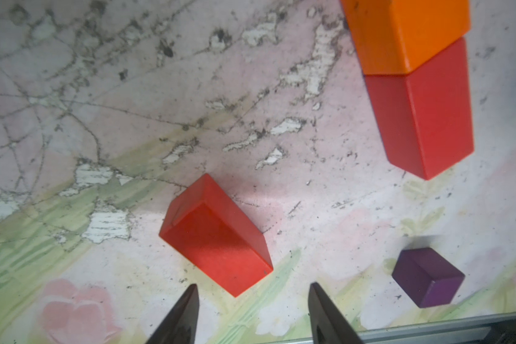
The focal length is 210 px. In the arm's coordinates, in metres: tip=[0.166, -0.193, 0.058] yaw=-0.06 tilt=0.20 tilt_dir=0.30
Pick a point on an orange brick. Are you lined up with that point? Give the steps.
Orange brick: pixel (400, 30)
Where the gripper would land: (248, 263)
Error right in the image ≈ 0.061 m
Error up in the image ≈ 0.102 m
Image right, in the arm's axes = (cos(yaw), sin(yaw)) = (cos(-0.06), sin(-0.06)) = (0.998, -0.060)
Image up, in the arm's axes = (-sin(yaw), cos(yaw)) = (0.060, 0.998)
Move = error right × image right + error up × image up = 0.061 × (0.998, -0.060) + 0.102 × (0.060, 0.998) = (0.067, 0.098) m
Target = tip + move = (0.166, -0.193) + (0.067, 0.098) = (0.233, -0.095) m
Distance to move = √(0.067² + 0.098²) = 0.119 m
Lined up (within 0.02 m)? 0.119 ≥ 0.02, so no
